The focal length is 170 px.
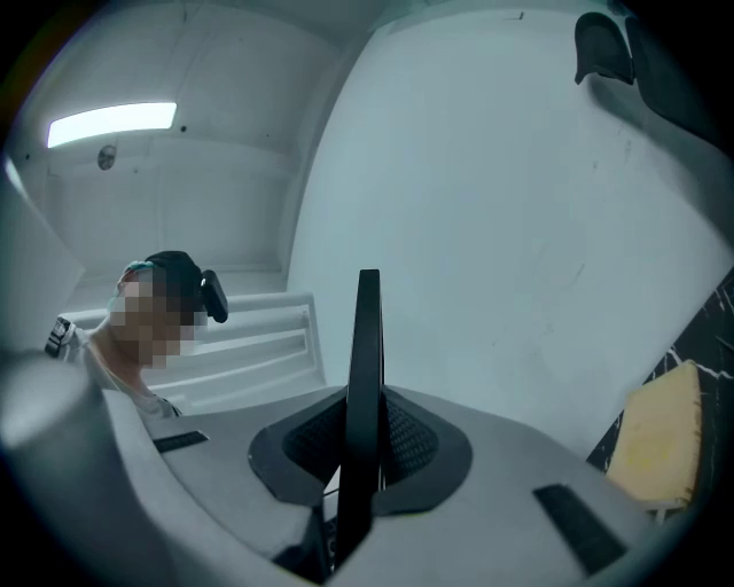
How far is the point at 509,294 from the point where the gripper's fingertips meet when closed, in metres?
0.49

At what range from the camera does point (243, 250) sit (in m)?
1.77

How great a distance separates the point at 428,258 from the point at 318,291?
0.84 metres

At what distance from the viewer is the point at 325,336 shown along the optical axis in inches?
45.68

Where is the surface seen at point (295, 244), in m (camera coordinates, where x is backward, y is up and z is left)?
(-1.804, 0.577, 0.801)

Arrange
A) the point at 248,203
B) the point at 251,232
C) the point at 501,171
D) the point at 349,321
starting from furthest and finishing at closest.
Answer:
1. the point at 251,232
2. the point at 248,203
3. the point at 349,321
4. the point at 501,171

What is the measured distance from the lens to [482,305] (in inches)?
17.79

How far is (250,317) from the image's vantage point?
104.5 centimetres

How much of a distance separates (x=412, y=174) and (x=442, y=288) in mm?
451

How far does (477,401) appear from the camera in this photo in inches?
18.02

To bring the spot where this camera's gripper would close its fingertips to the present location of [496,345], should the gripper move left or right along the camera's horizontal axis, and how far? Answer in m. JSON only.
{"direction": "right", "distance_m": 0.379}

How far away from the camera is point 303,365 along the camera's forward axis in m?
1.26

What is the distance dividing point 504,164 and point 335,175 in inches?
36.83

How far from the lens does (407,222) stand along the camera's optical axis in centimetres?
61.9

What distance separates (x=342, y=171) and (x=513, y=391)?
4.227ft

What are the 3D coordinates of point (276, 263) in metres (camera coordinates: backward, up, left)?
(-2.113, 0.442, 1.191)

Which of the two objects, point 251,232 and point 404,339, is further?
point 251,232

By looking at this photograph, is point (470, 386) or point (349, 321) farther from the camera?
point (349, 321)

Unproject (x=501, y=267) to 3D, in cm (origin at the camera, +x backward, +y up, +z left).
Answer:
(-40.3, 8.0, -36.9)

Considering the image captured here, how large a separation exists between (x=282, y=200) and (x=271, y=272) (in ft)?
2.92

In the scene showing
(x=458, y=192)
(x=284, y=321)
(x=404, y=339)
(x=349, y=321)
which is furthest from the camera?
(x=284, y=321)

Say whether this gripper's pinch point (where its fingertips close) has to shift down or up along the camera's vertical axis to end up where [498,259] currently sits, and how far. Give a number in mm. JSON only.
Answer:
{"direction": "up", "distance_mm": 156}

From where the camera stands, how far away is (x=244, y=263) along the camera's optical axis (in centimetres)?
184.4

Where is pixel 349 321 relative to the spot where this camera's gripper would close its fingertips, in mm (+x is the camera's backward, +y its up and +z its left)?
(-831, -84, 92)

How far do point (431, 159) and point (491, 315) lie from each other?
1.865 feet

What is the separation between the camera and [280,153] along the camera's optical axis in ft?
4.47
